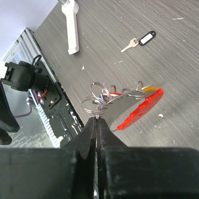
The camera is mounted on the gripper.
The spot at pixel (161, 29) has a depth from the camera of 41.3 centimetres.
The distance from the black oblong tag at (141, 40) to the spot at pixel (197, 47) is 13.6 centimetres.
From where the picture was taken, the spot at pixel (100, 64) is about 49.0 centimetres away.
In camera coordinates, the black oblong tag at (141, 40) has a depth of 43.3 centimetres.
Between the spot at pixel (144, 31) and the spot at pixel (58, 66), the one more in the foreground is the spot at pixel (144, 31).
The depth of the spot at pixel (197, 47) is 36.5 centimetres.
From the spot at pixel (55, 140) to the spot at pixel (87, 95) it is 18.2 centimetres.
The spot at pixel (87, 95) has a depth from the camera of 49.5 centimetres.
